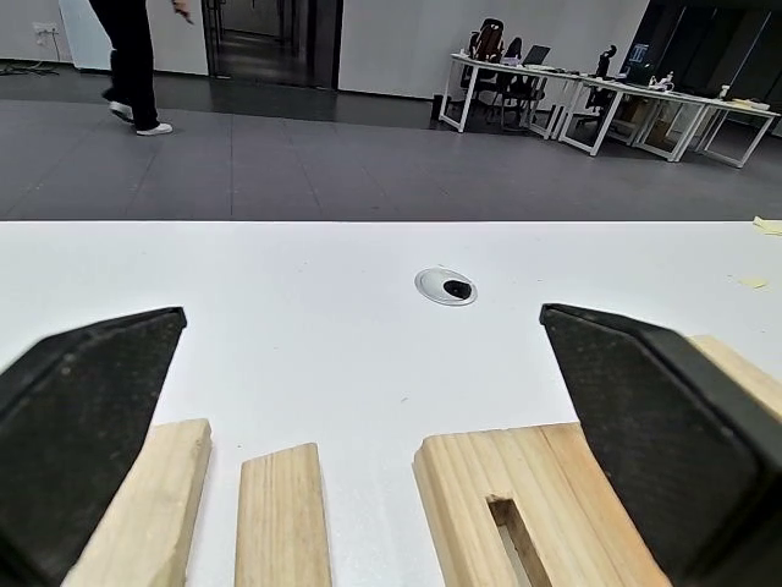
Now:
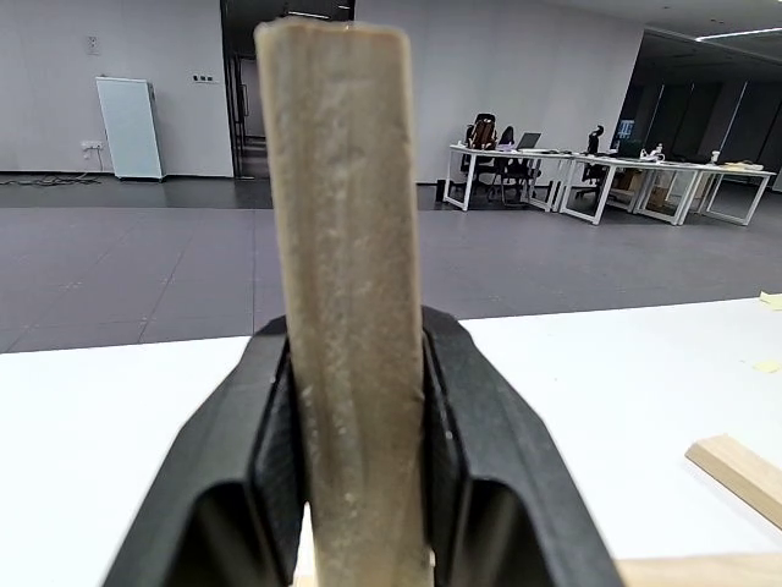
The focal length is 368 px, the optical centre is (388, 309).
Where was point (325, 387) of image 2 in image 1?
moved
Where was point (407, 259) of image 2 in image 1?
moved
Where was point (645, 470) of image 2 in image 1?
hidden
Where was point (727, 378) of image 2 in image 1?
[713, 289]
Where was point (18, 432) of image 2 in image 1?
out of view
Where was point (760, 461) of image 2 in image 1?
[741, 357]
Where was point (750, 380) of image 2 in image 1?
[735, 293]
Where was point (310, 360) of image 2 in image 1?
moved
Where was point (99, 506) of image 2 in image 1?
hidden
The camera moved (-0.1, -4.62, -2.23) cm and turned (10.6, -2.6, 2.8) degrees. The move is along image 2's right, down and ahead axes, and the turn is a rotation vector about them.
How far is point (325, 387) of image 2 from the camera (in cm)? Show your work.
Same point in image 1: it moved, so can't triangulate
Depth ≈ 6.4 cm
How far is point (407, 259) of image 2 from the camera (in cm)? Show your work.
Same point in image 1: it moved, so can't triangulate
Depth ≈ 6.2 cm
